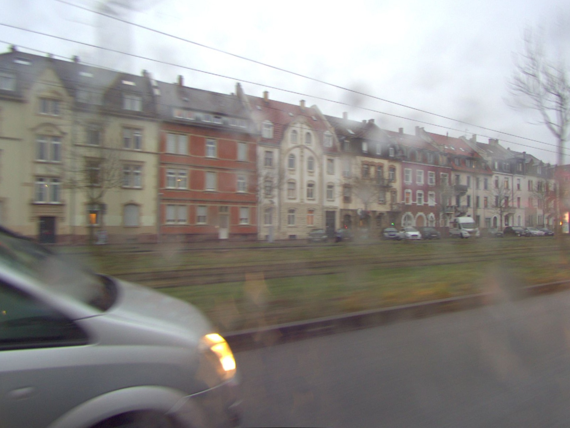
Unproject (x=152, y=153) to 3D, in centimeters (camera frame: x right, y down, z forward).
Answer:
(-1326, -580, 3518)

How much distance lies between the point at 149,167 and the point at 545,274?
33557mm

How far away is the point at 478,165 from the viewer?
87.9ft

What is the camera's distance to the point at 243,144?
1590 inches

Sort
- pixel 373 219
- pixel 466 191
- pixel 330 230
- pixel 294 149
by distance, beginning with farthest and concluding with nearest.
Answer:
pixel 466 191 → pixel 373 219 → pixel 330 230 → pixel 294 149

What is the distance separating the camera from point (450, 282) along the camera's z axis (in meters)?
7.66

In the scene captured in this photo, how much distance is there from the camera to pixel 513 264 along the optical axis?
10578mm

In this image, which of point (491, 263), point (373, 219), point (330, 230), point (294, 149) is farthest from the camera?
point (373, 219)

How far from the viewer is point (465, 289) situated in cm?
685

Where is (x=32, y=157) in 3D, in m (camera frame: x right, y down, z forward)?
(-21.56, -4.65, 30.07)

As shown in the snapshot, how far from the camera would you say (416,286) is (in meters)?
6.93

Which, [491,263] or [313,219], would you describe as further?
[313,219]

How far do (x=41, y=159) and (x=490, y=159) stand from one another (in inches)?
2753

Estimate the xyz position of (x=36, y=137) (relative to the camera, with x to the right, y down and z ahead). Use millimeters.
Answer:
(-21429, -6368, 30393)

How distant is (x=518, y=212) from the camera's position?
7008 cm

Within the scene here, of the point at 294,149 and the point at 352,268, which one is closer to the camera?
the point at 352,268

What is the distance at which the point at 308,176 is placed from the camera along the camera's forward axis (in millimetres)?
44546

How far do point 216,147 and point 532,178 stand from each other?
224 feet

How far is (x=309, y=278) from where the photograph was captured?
8.53 m

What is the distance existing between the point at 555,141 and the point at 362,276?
835 cm

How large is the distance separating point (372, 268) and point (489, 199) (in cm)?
6529

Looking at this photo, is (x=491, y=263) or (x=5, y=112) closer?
(x=491, y=263)

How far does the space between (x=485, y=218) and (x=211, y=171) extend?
5132 centimetres
